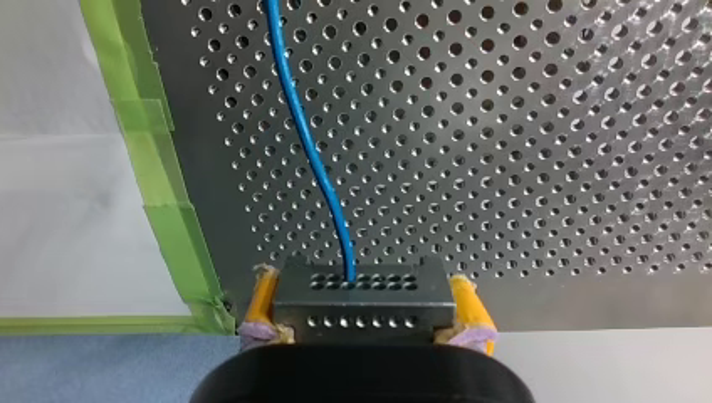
- the surface at (471, 193) depth (inches): 15
- the surface at (259, 197) depth (inches): 16
- the surface at (118, 350) depth (inches): 24
- the surface at (504, 316) depth (inches): 18
- the surface at (543, 52) depth (inches): 13
- the surface at (469, 26) depth (inches): 13
- the surface at (533, 269) depth from viewpoint (inches): 16
